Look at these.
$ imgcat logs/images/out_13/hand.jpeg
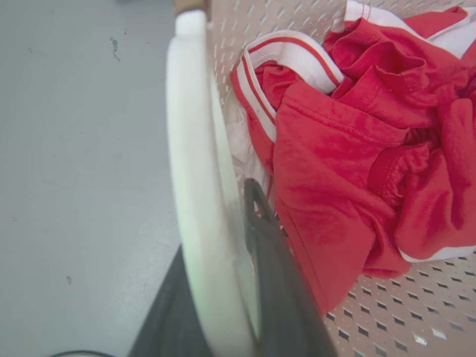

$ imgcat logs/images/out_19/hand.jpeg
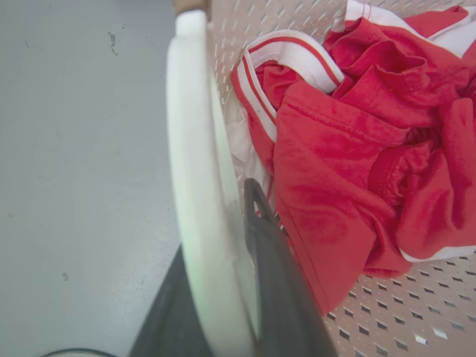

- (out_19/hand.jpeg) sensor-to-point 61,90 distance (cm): 41.1
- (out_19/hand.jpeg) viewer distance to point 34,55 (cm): 40.4
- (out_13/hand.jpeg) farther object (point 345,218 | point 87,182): point 87,182
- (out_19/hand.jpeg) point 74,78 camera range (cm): 41.1
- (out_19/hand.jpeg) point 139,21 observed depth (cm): 40.9
